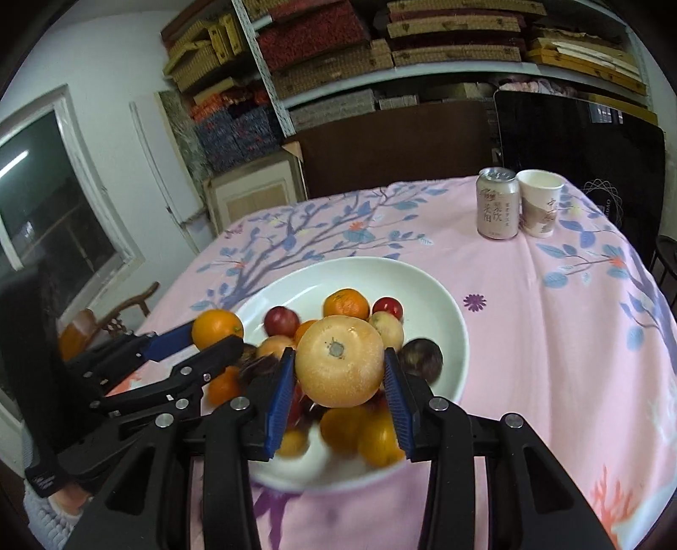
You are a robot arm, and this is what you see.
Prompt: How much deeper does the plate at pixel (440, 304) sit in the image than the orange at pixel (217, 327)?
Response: 71 mm

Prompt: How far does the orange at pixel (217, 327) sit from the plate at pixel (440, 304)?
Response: 190 mm

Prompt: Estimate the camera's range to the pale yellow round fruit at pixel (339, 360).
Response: 104 mm

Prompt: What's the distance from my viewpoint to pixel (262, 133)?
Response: 1137 mm

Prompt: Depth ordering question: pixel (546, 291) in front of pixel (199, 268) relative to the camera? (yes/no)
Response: Yes

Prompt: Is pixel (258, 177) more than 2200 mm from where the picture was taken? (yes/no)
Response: No

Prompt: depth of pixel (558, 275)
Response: 230 mm

